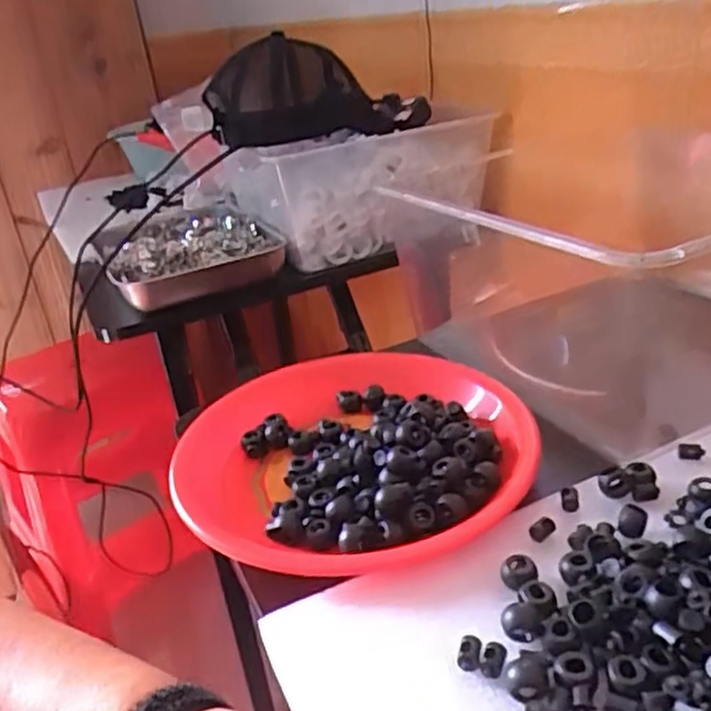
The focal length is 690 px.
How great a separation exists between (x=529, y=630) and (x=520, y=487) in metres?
0.090

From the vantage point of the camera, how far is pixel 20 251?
57.17 inches

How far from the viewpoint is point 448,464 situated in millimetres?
398

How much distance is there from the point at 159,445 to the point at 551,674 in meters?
1.187

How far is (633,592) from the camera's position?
0.310 meters

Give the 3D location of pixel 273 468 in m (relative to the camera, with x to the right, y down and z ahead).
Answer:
(-0.056, 0.077, 0.472)

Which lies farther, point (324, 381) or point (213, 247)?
point (213, 247)

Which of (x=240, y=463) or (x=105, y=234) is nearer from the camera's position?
(x=240, y=463)

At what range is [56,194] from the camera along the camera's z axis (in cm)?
130.8

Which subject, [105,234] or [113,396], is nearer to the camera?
[105,234]

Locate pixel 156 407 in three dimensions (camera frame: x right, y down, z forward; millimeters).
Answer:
(-380, 100, 1320)

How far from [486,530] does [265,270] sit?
468 mm

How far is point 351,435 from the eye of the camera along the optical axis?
46.6 centimetres

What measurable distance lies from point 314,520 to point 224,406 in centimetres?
13.8

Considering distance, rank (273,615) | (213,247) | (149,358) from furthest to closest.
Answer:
(149,358) → (213,247) → (273,615)

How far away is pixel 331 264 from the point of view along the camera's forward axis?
2.708 feet

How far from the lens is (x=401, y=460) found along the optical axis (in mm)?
406

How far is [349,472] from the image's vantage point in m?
0.423

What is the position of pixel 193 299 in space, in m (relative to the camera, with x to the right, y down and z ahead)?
(-0.174, -0.060, 0.742)

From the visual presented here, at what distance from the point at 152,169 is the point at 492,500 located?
94.7 centimetres

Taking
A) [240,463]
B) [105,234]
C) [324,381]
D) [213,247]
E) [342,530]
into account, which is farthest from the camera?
[105,234]

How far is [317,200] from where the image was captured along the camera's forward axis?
776 millimetres

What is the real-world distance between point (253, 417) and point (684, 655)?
30.8 cm
